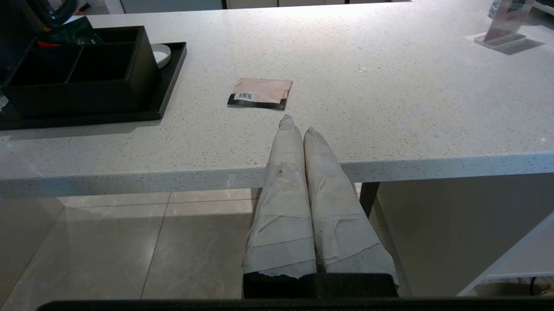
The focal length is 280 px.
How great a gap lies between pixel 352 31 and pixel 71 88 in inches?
21.43

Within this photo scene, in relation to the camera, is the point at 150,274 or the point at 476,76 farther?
the point at 150,274

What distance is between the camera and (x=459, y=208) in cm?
68.5

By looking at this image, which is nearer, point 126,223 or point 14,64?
point 14,64

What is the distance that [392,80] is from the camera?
46.8 cm

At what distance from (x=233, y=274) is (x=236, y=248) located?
0.111m

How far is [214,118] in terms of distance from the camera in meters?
0.410

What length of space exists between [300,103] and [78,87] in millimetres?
304

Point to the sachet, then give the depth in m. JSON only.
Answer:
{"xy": [260, 92], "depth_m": 0.446}

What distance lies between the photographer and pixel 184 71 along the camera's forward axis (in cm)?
51.1

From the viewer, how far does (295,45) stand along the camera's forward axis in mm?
578

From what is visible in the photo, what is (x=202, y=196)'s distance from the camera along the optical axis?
1394 millimetres

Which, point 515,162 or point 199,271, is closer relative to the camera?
point 515,162

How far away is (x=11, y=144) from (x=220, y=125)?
11.20 inches

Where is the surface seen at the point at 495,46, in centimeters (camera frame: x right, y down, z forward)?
(43.1, -21.8, 54.6)

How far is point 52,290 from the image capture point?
42.94 inches

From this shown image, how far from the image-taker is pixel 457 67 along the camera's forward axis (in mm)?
493

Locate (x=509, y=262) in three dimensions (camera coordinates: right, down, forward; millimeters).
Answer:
(515, 238, 612)
